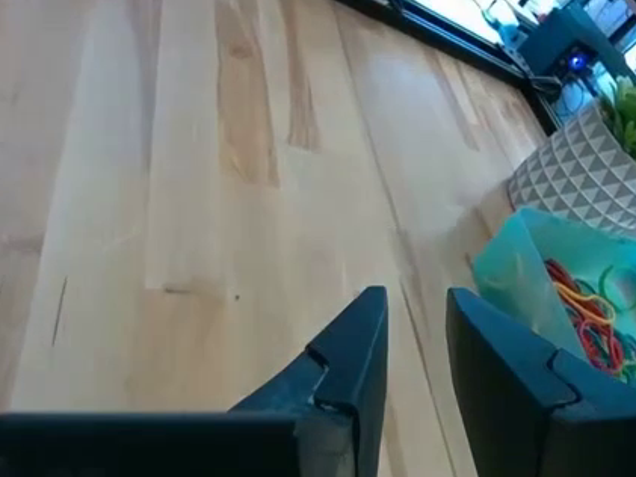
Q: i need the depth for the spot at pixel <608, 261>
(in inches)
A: 19.1 inches
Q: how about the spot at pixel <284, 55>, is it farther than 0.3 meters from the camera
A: yes
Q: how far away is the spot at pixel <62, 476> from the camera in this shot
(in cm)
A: 3.9 centimeters
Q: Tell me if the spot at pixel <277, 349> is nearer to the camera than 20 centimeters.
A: no
